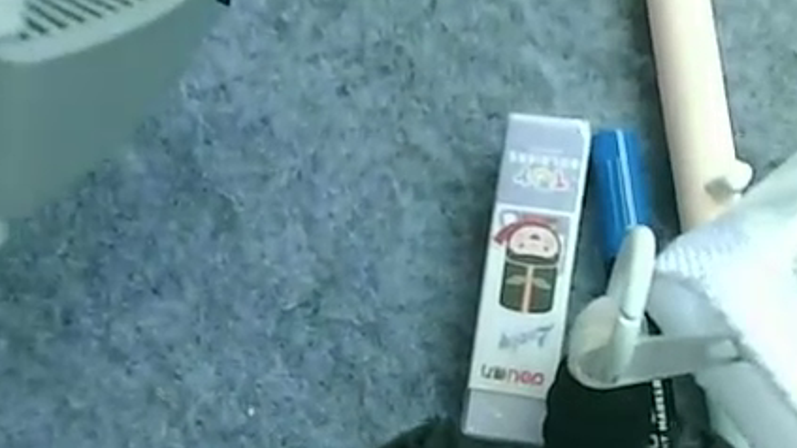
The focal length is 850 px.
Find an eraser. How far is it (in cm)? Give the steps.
Position in the image: (545, 153)
Edge pixels: (504, 439), (550, 117)
Size in pixels = √((550 − 504)² + (439 − 117)²) = 325 px
Real size ≈ 6.0 cm
Distance from the camera = focal length × real size / size in pixels = 850 × 6.0 / 325 = 15.7 cm
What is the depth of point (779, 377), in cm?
11.2
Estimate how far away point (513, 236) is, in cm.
15.5
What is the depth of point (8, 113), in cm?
9.4
